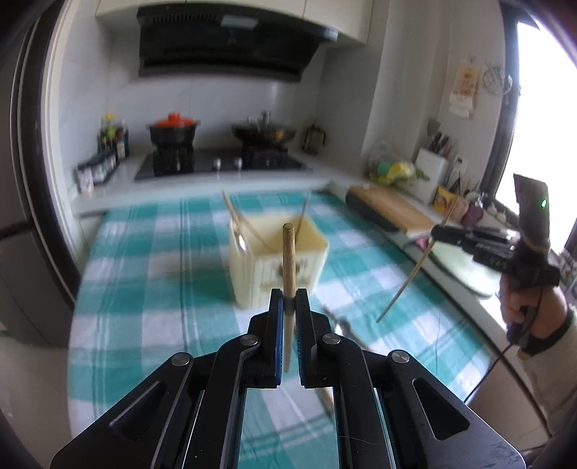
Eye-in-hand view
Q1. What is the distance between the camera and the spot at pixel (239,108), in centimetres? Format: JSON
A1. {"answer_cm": 108.3}

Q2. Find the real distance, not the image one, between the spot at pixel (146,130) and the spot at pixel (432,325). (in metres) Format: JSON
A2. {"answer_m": 1.428}

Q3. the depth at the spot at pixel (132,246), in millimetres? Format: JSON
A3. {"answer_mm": 470}

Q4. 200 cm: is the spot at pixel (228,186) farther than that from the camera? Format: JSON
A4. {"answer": false}

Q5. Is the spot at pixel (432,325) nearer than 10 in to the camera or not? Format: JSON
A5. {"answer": false}

